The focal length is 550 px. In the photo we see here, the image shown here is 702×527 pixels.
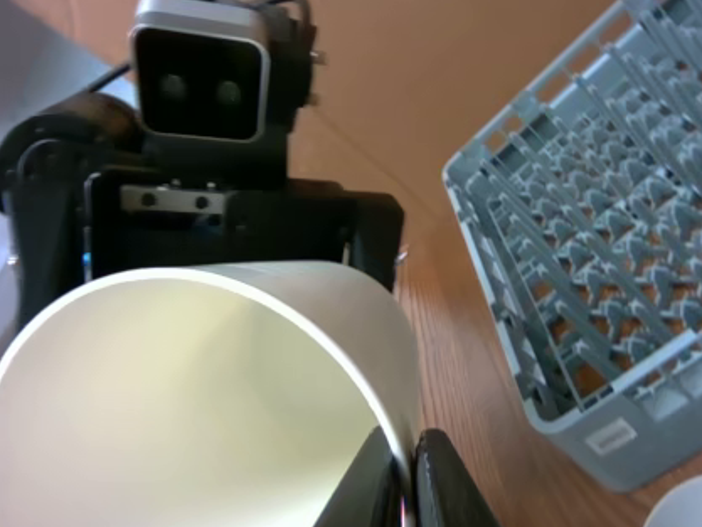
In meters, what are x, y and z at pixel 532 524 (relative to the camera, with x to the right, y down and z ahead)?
(0.162, 0.231, 0.471)

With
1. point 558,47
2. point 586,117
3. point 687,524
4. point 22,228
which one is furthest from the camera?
point 558,47

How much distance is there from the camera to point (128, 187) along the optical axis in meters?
0.221

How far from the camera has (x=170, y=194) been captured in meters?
0.223

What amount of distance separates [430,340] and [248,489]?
633 millimetres

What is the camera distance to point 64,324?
0.103 m

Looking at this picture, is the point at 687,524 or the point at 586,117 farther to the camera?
the point at 586,117

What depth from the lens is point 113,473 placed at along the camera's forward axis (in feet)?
0.401

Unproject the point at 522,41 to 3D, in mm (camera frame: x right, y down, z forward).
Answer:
(254, -328, 777)

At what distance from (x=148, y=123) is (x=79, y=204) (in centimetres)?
4.0

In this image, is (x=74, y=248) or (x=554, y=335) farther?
(x=554, y=335)

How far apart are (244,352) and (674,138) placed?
0.584m

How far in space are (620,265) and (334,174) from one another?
18.77 inches

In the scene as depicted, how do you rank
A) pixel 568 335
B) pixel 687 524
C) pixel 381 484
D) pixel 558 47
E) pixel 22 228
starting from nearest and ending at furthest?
1. pixel 381 484
2. pixel 22 228
3. pixel 687 524
4. pixel 568 335
5. pixel 558 47

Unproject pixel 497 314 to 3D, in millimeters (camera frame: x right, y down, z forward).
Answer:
(142, 49, 516)

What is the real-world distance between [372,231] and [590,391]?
370 mm

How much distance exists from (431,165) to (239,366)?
30.05 inches

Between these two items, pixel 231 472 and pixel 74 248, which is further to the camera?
pixel 74 248

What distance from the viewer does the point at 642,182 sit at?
561 mm

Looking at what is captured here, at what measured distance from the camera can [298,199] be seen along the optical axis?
0.220 m

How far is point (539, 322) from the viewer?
57.0 centimetres

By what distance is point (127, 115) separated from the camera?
30.1 centimetres

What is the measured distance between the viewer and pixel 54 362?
107 mm
